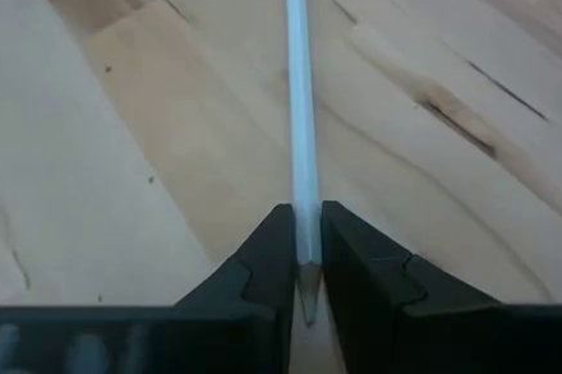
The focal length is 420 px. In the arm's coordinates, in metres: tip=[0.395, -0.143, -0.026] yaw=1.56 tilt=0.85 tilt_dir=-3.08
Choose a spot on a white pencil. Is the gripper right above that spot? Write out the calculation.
White pencil: pixel (296, 81)
Where the gripper would land: (308, 216)
Offset right in the picture ≈ -0.001 m
Offset up in the picture ≈ 0.035 m
Picture right, in the arm's axes = (cos(yaw), sin(yaw)) = (cos(1.56), sin(1.56)) = (0.011, 1.000)
Picture up, in the arm's axes = (-sin(yaw), cos(yaw)) = (-1.000, 0.011)
Move = offset right × picture right + offset up × picture up = -0.001 × (0.011, 1.000) + 0.035 × (-1.000, 0.011) = (-0.035, -0.001) m
Goal = tip + move = (0.395, -0.143) + (-0.035, -0.001) = (0.360, -0.144) m
Length of the move = √((-0.035)² + (-0.001)²) = 0.035 m
Lined up (within 0.02 m)? 0.035 ≥ 0.02, so no
